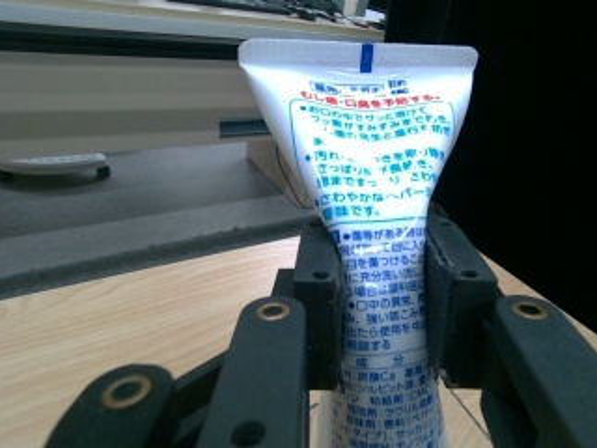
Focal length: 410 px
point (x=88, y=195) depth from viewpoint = 1.611 m
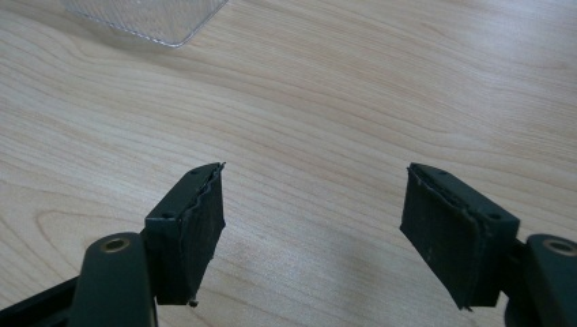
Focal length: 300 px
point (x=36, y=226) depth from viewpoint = 0.129 m
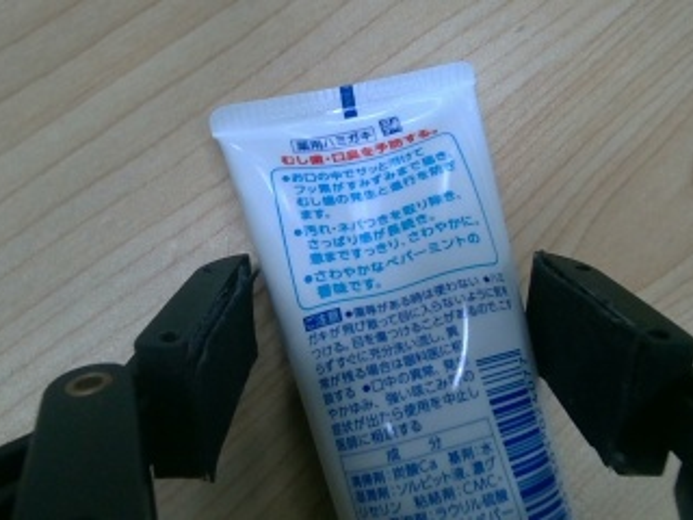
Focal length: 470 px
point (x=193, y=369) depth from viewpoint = 0.064 m
